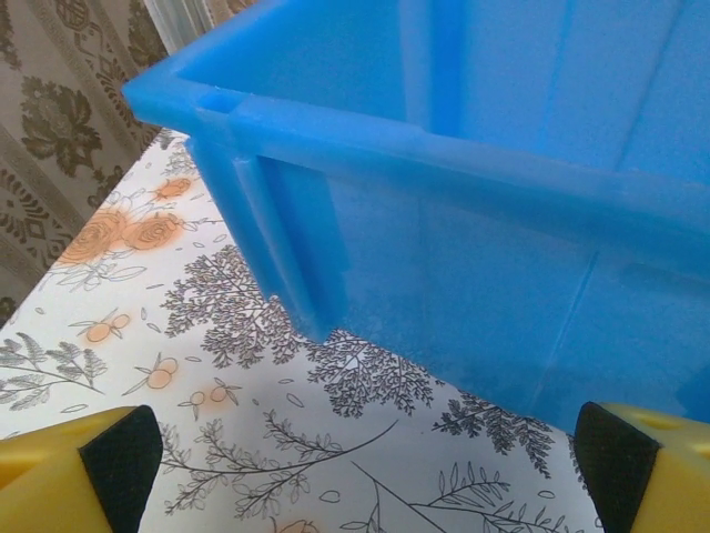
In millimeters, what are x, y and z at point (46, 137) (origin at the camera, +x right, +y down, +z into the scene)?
(-225, -93, 307)

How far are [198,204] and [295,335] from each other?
0.12 metres

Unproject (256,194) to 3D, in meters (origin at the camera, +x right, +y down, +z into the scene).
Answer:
(-0.027, -0.019, 0.116)

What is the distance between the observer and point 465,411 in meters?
0.16

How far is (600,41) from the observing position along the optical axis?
0.574 ft

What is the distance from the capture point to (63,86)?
0.32 meters

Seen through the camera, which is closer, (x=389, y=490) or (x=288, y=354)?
(x=389, y=490)

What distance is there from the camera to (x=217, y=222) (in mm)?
249

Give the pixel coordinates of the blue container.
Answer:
[477,222]

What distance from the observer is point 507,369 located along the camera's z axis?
0.444ft

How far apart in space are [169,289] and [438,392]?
5.67 inches

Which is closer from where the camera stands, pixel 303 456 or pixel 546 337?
pixel 546 337

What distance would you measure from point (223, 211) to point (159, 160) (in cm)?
19.9

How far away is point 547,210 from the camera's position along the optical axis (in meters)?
0.07

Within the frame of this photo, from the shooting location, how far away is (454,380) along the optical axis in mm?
164

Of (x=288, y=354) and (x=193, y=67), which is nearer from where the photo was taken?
(x=193, y=67)

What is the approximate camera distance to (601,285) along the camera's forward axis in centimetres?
8.7

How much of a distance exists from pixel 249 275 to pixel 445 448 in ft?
0.41
